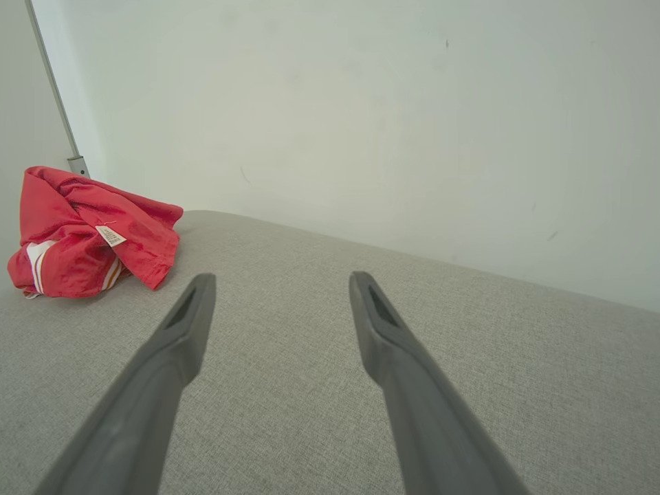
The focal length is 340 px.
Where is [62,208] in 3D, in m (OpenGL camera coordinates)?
(-0.296, 0.043, -0.342)

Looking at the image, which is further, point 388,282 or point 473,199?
point 473,199

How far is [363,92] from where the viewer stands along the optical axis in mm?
521

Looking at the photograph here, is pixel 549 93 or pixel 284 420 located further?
pixel 549 93

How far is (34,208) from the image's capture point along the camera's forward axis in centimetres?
34.5

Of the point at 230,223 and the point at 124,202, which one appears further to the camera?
the point at 230,223

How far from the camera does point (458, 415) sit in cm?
6.4

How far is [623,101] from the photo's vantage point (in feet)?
1.270

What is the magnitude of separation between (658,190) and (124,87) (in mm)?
1012

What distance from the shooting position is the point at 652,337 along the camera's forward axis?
335 millimetres

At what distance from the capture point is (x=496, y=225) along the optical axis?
1.681 ft

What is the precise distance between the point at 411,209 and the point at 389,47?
23.9 centimetres

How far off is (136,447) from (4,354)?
352mm

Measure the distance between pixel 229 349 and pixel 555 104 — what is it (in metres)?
0.455

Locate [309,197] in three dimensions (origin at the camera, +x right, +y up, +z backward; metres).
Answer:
(-0.039, 0.096, -0.651)

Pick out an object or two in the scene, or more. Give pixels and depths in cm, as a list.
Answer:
- garment (88, 237): 33.6 cm

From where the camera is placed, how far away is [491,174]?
0.485 metres

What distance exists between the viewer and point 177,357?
79mm
